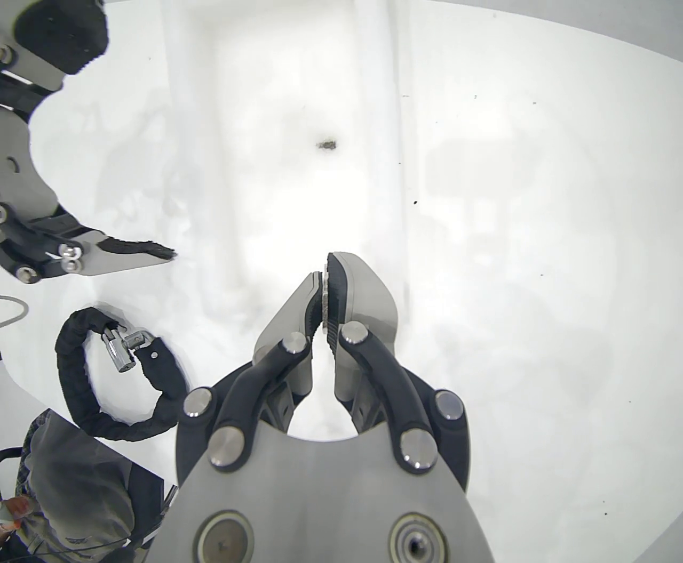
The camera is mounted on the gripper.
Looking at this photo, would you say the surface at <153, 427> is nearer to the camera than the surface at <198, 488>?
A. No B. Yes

A. No

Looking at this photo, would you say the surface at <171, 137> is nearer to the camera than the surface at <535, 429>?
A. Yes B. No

B. No

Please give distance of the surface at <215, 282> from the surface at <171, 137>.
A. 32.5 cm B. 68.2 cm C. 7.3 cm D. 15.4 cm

D. 15.4 cm

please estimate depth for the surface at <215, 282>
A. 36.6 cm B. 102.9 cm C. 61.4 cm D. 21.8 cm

D. 21.8 cm

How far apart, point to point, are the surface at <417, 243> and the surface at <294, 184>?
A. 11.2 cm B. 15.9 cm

A. 11.2 cm

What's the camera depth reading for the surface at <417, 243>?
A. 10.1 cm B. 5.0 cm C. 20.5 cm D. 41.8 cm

C. 20.5 cm

